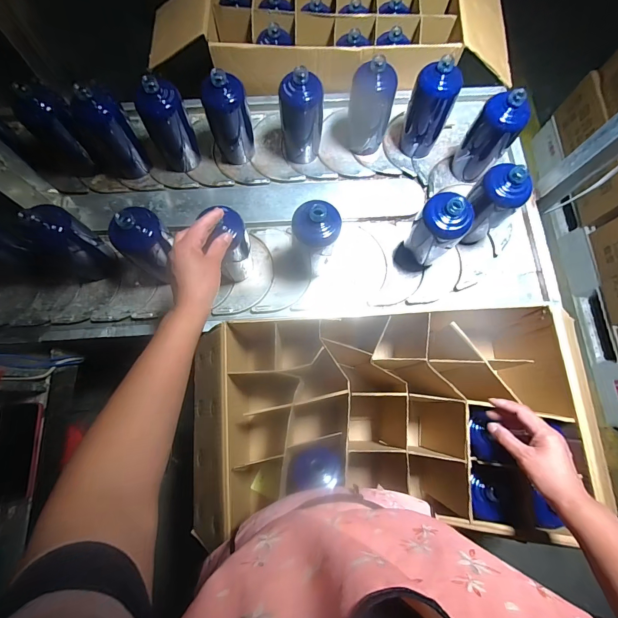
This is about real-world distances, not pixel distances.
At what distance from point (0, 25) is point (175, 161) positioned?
0.334m

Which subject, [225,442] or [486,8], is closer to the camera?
[225,442]

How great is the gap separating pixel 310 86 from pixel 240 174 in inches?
9.14

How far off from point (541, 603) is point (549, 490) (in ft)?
0.780

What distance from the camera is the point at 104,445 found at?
31.1 centimetres

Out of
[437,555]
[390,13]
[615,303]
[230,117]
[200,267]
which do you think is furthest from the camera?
[615,303]

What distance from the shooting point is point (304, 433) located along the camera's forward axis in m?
0.670

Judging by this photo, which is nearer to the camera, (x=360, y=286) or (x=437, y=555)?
(x=437, y=555)

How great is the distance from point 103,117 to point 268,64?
0.361 metres

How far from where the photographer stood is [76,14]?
2.208 feet

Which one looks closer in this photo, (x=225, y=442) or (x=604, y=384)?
(x=225, y=442)

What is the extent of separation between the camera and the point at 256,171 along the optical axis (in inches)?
30.03

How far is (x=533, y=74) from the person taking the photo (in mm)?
1533

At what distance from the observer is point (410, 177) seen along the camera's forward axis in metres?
0.757

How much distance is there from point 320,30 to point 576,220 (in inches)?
50.50

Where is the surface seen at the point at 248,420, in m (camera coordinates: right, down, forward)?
(-0.123, 0.225, 0.691)

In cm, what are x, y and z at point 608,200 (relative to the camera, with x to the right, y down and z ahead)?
(108.2, -39.3, 125.5)

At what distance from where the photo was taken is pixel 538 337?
2.008 ft

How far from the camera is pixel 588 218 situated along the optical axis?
4.464 feet

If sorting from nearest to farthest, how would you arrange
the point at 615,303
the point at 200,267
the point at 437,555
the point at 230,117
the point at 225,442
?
1. the point at 437,555
2. the point at 200,267
3. the point at 225,442
4. the point at 230,117
5. the point at 615,303

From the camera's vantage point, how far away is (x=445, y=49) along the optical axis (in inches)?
28.72

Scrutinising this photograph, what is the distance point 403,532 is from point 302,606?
132 mm

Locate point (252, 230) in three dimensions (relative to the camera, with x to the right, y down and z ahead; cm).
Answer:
(-11.9, -16.5, 72.6)
